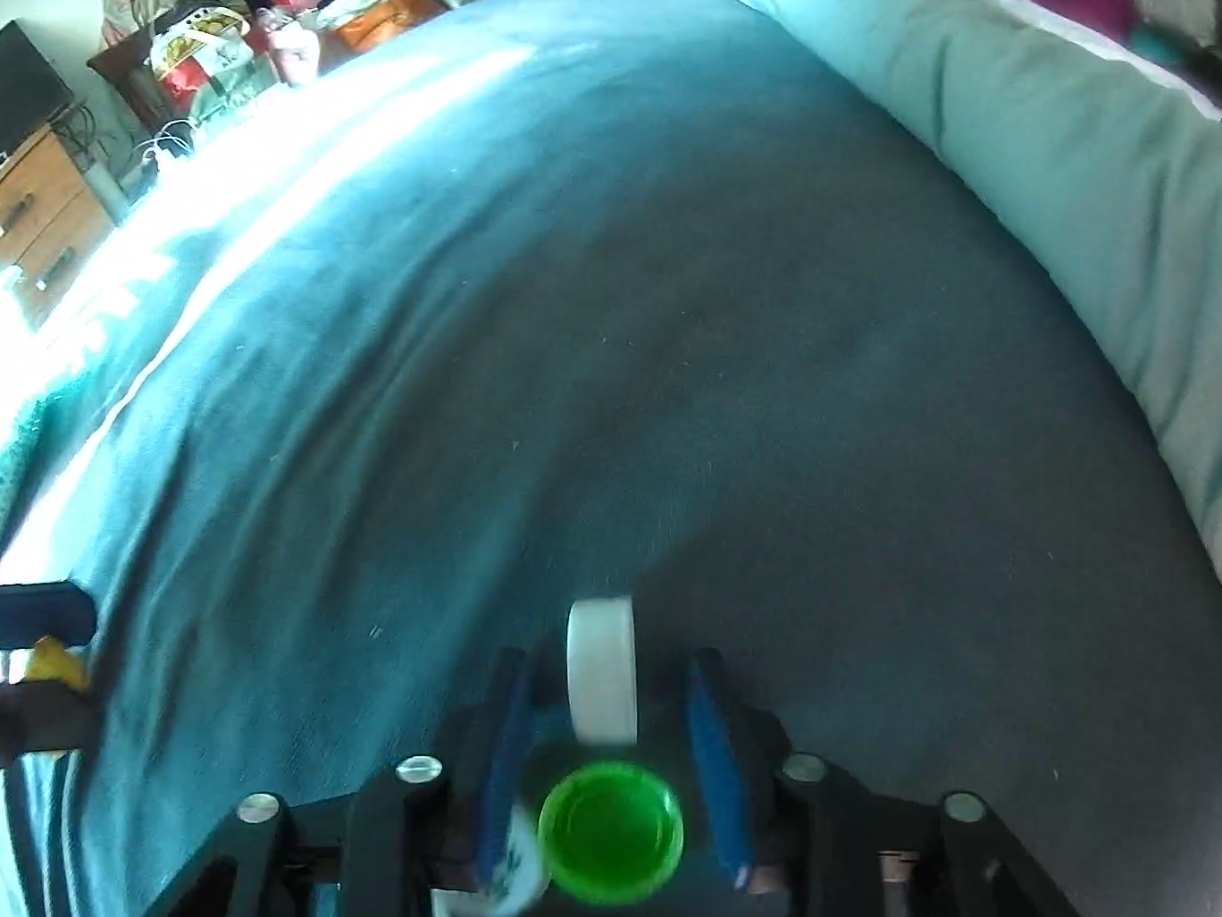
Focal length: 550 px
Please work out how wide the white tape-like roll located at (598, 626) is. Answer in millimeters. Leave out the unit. 13
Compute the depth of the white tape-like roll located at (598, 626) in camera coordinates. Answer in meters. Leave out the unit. 0.107
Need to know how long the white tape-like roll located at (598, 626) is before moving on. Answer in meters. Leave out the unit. 0.029
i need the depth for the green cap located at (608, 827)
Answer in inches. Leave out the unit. 3.7
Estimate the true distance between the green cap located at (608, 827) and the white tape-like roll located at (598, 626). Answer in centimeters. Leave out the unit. 4.1
